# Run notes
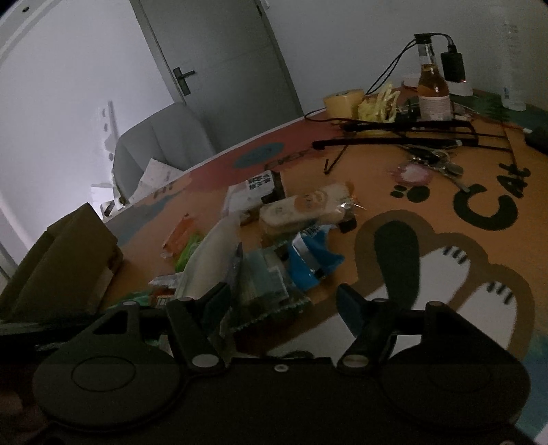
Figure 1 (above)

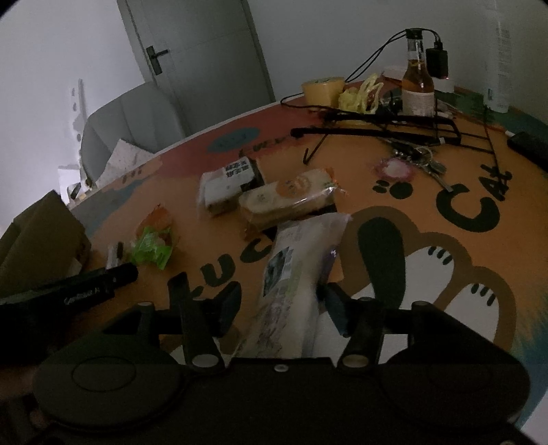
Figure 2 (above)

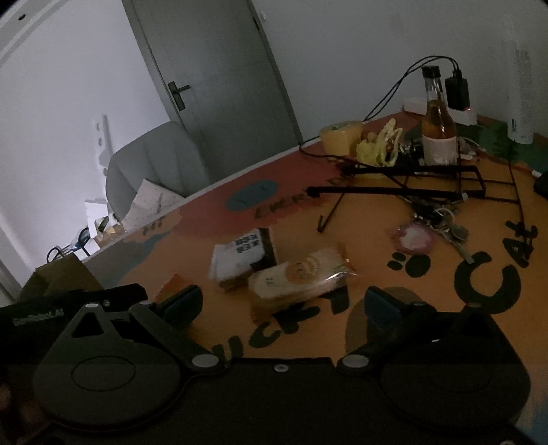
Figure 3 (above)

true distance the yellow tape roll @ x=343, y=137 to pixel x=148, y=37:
182.2 cm
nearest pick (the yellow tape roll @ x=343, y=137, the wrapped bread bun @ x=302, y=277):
the wrapped bread bun
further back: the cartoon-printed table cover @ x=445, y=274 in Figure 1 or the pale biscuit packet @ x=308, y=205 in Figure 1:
the pale biscuit packet
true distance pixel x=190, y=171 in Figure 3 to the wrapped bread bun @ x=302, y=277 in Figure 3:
90.1 cm
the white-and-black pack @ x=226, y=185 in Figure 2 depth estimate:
25.2 cm
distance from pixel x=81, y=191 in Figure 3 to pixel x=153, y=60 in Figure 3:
116.3 cm
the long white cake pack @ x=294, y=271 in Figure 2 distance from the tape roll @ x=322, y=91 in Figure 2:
37.2 cm
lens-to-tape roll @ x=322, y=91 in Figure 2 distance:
39.4 cm
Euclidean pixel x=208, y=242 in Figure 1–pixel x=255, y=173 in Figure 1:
22.1 cm
